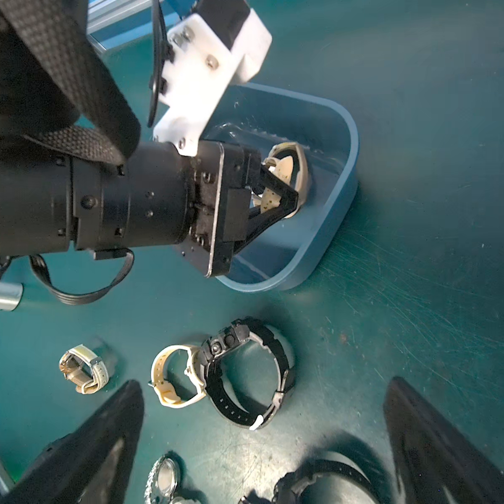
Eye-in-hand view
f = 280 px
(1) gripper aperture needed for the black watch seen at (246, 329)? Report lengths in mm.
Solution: 80 mm
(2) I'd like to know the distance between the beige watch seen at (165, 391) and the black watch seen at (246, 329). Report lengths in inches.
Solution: 5.1 in
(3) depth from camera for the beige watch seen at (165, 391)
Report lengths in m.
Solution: 0.292 m
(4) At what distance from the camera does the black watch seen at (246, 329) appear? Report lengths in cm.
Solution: 23.4 cm
